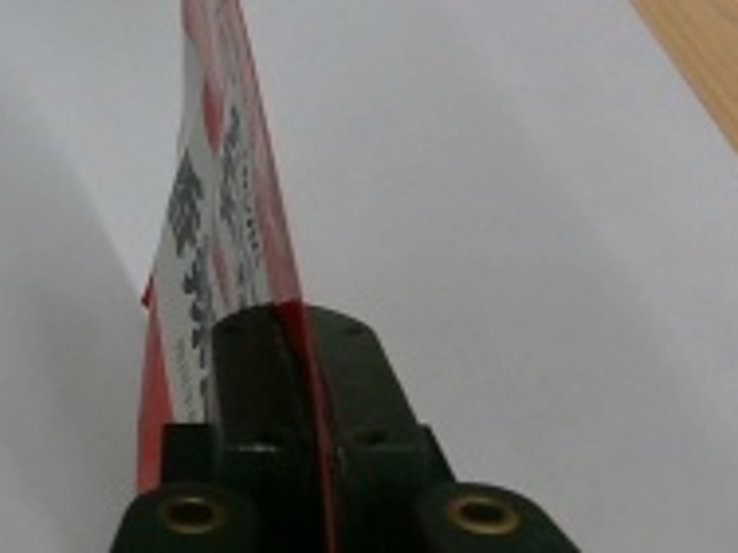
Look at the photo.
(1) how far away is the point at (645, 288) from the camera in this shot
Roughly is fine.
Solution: Approximately 15 in.
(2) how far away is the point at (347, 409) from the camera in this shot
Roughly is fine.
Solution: Approximately 3 in.
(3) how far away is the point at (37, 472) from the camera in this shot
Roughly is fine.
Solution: Approximately 11 in.
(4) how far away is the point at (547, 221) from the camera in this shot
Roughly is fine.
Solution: Approximately 15 in.
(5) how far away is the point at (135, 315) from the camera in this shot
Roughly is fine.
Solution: Approximately 12 in.
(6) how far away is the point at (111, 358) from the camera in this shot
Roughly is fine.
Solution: Approximately 12 in.
